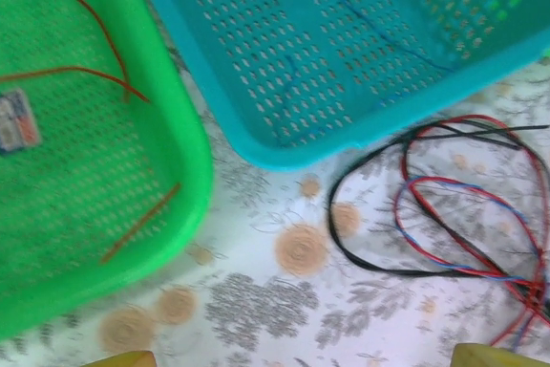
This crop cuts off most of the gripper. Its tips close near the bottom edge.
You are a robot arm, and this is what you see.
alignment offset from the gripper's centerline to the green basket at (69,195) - 185 mm left and 33 mm down
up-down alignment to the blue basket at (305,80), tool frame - 47 mm up
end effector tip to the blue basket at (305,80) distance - 292 mm
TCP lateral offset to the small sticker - 236 mm left
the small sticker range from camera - 303 mm
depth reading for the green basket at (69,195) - 297 mm
